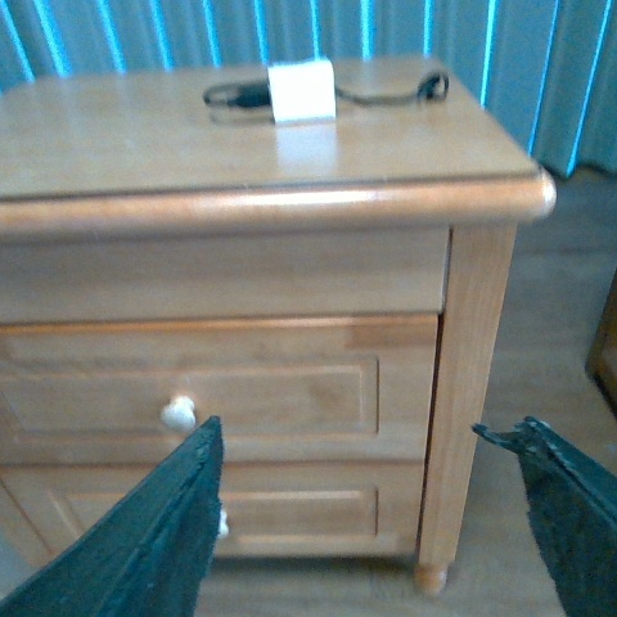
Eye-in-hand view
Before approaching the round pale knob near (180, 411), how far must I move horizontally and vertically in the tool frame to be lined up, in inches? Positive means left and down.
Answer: (4, 7)
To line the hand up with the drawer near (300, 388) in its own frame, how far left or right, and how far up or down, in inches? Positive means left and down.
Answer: (1, 6)
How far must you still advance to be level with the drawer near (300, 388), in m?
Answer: 0.22
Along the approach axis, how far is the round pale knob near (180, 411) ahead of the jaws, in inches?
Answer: 8
